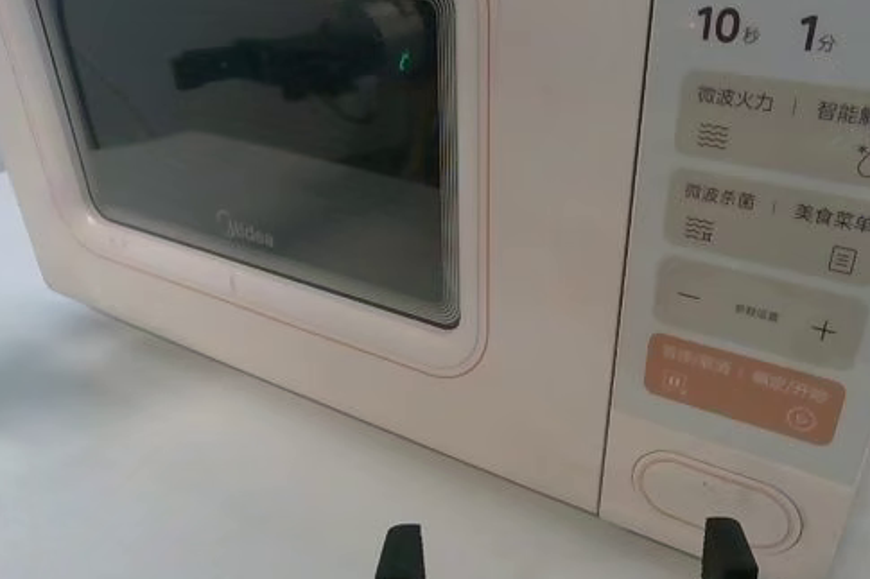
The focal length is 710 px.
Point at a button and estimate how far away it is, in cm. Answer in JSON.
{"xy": [693, 492], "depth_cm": 24.3}
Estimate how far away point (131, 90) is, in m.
0.307
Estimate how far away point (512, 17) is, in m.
0.204
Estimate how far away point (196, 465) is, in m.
0.310
